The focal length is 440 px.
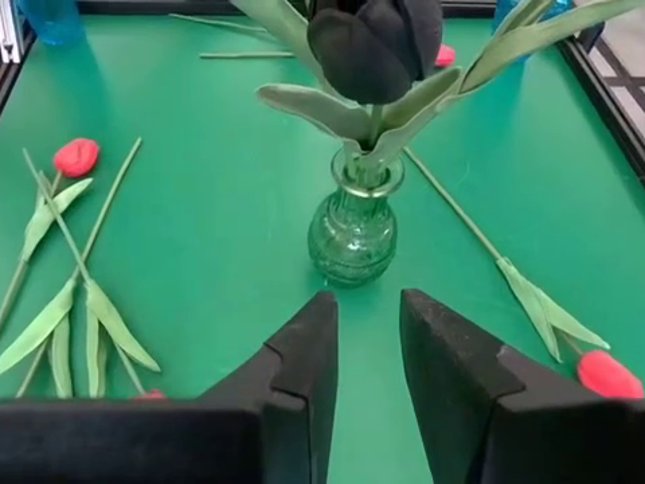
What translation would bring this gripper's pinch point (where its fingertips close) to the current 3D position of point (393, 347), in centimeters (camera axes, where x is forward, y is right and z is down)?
(26.1, 4.9, 7.1)

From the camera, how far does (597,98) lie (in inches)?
22.08

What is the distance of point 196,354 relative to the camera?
35.5 centimetres

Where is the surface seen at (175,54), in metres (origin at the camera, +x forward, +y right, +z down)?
(0.565, -0.191, -0.244)

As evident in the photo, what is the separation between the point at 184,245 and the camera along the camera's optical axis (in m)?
0.41

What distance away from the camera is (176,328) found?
36.5 cm

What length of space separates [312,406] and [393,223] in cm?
28.6

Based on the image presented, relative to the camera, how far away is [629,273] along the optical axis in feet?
1.40

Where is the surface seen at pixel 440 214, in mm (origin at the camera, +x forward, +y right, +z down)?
(451, 121, -29)

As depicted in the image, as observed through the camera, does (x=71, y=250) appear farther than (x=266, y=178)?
No

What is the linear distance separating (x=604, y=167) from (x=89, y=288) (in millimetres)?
556

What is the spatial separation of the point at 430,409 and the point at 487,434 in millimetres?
22

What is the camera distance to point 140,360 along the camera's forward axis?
33.8 centimetres

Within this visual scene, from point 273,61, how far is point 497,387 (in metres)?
0.58

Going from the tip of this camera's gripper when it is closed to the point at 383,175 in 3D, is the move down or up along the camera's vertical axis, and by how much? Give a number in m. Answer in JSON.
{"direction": "up", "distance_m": 0.063}

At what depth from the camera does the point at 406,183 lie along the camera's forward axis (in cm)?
47.2

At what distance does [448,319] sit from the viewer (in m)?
0.09

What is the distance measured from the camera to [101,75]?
1.751ft

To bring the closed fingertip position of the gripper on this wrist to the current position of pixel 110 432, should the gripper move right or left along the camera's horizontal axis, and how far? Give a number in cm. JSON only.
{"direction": "left", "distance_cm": 2.7}

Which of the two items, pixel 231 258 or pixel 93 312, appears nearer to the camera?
pixel 93 312

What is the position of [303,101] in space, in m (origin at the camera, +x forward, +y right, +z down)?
(0.162, -0.007, -0.052)

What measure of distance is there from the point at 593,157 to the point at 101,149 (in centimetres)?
55.9

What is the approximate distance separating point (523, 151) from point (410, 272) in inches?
8.97

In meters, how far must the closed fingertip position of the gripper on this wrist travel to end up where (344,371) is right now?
0.26

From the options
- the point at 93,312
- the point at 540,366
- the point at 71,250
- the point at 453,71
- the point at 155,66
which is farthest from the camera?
the point at 155,66

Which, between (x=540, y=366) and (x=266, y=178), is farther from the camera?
(x=266, y=178)

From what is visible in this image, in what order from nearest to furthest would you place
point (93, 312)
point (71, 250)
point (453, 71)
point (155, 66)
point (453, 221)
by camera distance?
point (453, 71) → point (93, 312) → point (71, 250) → point (453, 221) → point (155, 66)
